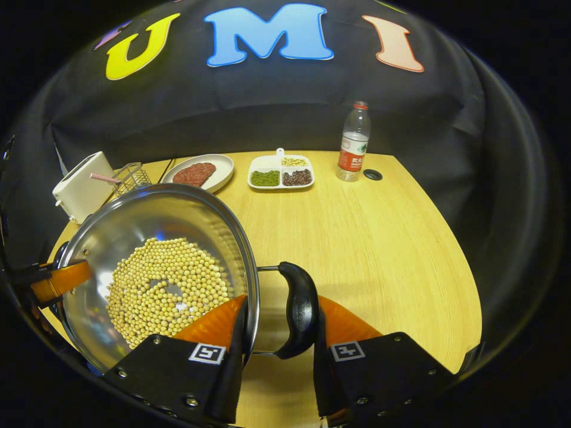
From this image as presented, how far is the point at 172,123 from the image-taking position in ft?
1.532

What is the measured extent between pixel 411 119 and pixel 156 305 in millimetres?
758

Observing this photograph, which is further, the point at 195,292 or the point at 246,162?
the point at 246,162

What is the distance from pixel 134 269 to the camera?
17.1cm

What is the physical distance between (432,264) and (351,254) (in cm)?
16.7

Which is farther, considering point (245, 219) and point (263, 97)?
point (263, 97)

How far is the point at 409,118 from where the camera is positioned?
0.435 metres

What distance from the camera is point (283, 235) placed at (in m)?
0.331

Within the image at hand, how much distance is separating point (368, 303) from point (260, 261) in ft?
0.596

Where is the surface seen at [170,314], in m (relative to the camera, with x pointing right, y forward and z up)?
(-0.113, 0.140, -0.114)

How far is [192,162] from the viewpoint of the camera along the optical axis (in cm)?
49.9

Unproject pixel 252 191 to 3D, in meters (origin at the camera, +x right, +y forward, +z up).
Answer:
(-0.075, 0.428, 0.059)

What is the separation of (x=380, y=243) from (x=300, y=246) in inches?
5.72

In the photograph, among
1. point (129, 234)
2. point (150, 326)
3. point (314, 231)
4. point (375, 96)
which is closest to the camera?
point (150, 326)

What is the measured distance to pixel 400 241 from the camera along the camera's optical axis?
1.009 ft

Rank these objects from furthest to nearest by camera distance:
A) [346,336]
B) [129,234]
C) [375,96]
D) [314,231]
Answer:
[375,96] → [314,231] → [129,234] → [346,336]

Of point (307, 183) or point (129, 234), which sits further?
point (307, 183)

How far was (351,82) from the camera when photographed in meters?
0.383

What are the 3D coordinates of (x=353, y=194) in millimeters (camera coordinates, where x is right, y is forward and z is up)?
(153, 413, 51)

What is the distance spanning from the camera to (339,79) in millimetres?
381

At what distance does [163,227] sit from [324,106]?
0.515 meters

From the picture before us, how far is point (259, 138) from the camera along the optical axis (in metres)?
0.538

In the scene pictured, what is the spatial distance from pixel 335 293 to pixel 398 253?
142mm
